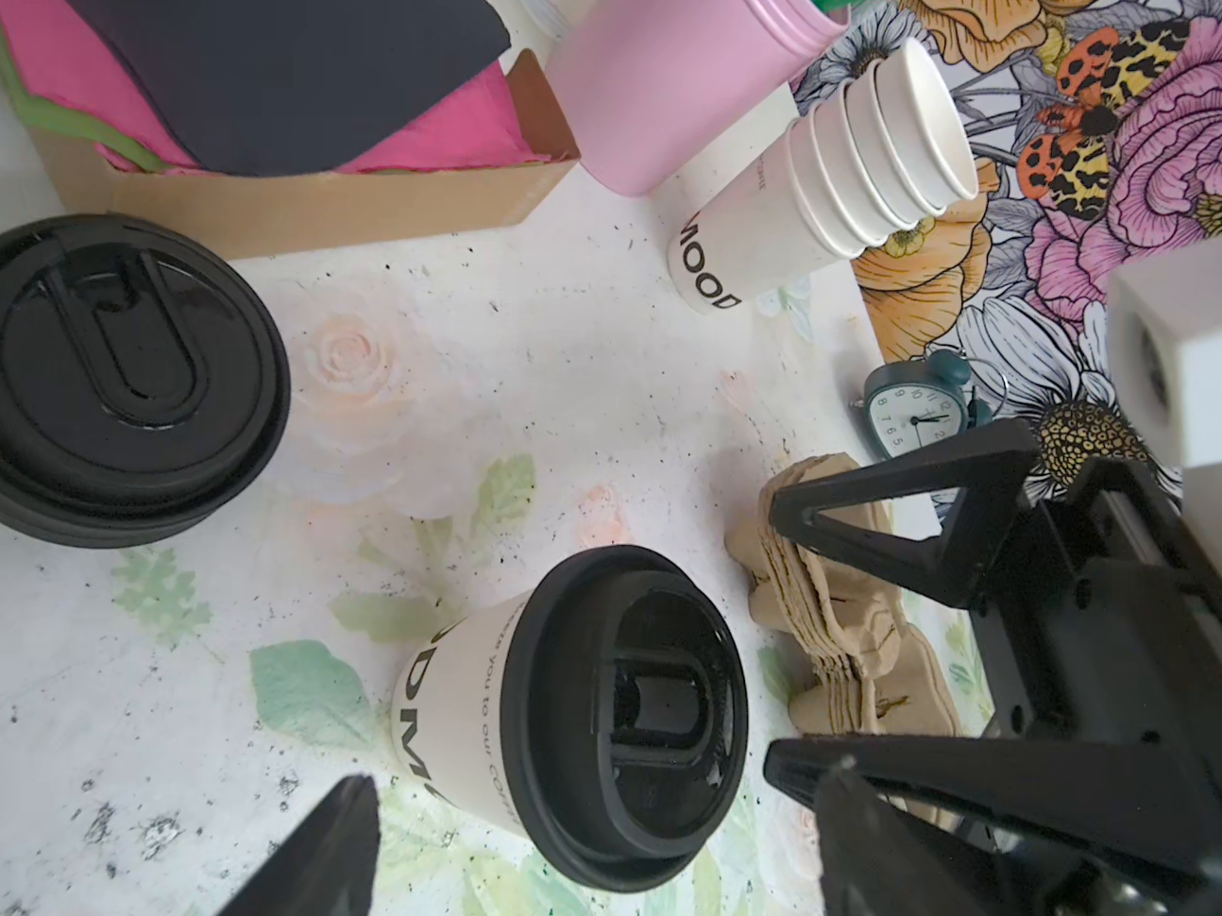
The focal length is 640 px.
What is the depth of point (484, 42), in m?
0.305
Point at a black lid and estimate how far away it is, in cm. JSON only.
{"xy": [105, 371], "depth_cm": 16.6}
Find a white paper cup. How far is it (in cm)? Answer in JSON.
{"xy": [753, 242], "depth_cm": 39.5}
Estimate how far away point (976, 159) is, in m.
0.671
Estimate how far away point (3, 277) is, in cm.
16.6
